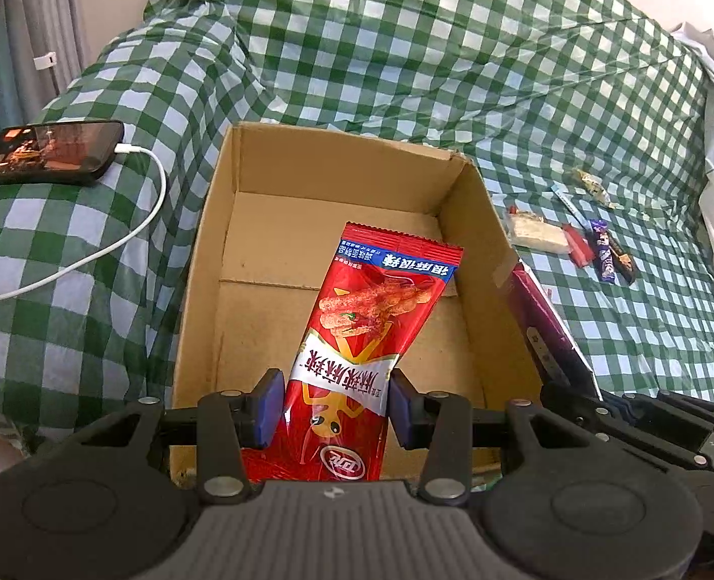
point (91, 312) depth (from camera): 0.225 m.
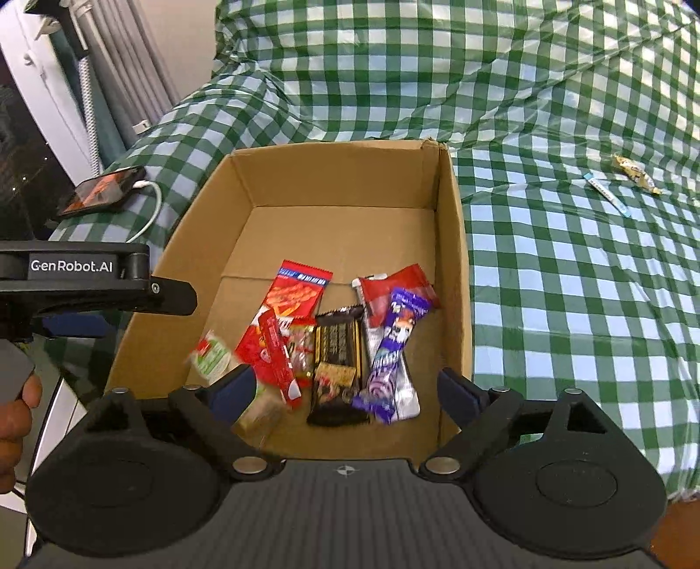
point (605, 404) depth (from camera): 0.249 m.
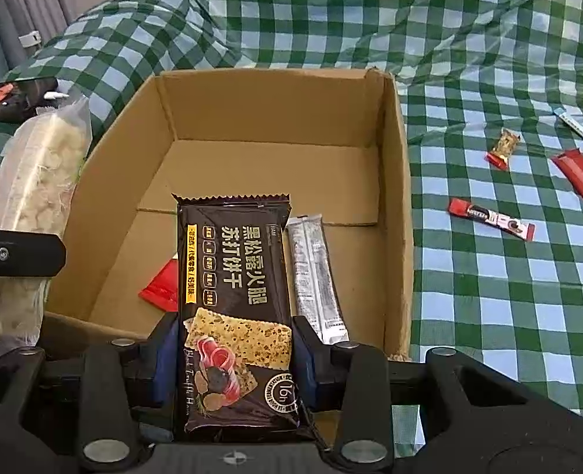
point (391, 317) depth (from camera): 0.304 m.
